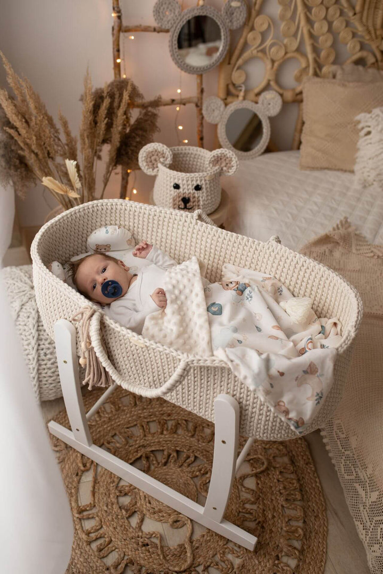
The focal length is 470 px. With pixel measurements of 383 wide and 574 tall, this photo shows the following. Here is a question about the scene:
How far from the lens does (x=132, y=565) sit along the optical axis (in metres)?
1.19

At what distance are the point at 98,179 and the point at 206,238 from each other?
3.29 feet

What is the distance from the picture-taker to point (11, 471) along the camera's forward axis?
2.26 feet

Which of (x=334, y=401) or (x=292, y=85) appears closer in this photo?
(x=334, y=401)

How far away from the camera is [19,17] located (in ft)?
5.65

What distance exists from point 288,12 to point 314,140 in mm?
534

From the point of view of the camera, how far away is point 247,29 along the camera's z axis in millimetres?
1990

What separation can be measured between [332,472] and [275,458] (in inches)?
6.6

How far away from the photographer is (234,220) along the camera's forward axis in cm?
192

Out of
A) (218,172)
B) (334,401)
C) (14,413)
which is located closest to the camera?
(14,413)

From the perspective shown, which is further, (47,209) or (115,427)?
(47,209)

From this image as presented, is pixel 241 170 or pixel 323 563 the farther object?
pixel 241 170

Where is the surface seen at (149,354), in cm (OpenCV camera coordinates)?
(-9, 15, 104)

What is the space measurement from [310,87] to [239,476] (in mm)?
1608

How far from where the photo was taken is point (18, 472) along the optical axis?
69 cm

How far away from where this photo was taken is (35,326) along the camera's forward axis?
1.49 m

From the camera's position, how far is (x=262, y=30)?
200 cm

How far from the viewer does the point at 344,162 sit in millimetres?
2035

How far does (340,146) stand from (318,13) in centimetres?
57

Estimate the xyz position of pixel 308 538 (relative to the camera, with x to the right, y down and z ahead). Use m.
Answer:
(0.31, 0.66, 1.24)

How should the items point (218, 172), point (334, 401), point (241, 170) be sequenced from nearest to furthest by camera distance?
point (334, 401)
point (218, 172)
point (241, 170)

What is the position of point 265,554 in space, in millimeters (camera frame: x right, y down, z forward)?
(190, 689, 1209)

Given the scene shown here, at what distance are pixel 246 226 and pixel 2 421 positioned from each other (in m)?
1.35
